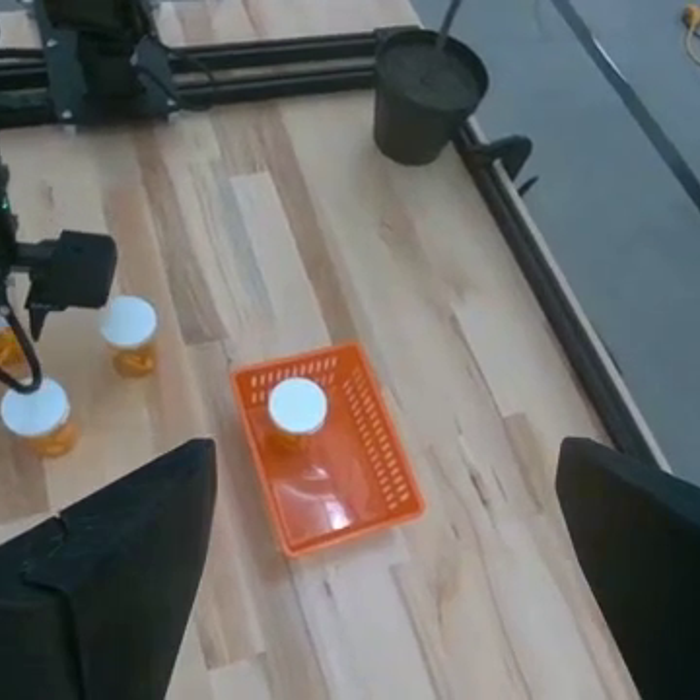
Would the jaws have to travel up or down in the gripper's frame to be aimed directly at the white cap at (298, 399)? down
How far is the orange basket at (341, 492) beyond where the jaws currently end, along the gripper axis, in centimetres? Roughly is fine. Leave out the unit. 35
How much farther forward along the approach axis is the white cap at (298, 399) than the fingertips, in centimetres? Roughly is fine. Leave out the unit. 35
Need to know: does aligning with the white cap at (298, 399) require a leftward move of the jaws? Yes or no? yes
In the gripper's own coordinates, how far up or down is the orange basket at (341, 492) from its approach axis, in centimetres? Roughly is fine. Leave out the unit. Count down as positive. 24
